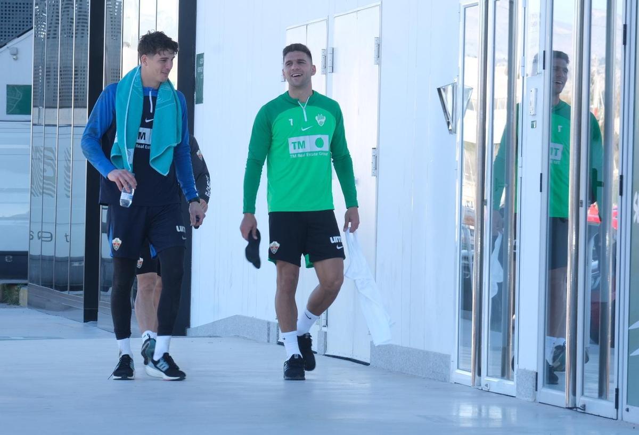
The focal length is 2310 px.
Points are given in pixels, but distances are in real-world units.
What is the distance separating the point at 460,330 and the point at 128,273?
5.67 feet

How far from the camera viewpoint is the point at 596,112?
32.6 ft

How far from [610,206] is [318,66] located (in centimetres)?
569

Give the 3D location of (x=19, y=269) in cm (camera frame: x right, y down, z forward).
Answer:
(-409, 70, 3148)

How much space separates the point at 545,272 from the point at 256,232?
2242 millimetres

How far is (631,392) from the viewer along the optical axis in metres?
9.20

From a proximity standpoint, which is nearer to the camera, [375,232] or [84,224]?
[375,232]

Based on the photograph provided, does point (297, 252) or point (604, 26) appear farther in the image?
point (297, 252)

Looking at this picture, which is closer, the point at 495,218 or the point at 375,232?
the point at 495,218

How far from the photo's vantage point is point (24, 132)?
31.8 metres

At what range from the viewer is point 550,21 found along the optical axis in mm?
10516

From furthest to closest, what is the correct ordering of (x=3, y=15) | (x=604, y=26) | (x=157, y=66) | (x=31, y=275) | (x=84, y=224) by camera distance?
(x=3, y=15)
(x=31, y=275)
(x=84, y=224)
(x=157, y=66)
(x=604, y=26)

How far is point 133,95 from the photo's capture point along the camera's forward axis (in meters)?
11.6

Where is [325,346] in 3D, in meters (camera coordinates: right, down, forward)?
(0.04, 0.83, 14.82)

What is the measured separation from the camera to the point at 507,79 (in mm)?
11414

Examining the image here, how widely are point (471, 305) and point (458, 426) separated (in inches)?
111

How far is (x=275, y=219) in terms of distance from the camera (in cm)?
1220

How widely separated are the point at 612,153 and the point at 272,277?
6.81 meters

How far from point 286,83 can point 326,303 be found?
3.72m

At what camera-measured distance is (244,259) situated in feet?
56.4

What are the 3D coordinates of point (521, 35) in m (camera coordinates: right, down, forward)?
(0.96, -0.87, 11.01)

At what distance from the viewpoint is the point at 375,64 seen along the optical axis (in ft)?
45.3

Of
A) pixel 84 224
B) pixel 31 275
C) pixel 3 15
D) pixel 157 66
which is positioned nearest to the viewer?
pixel 157 66
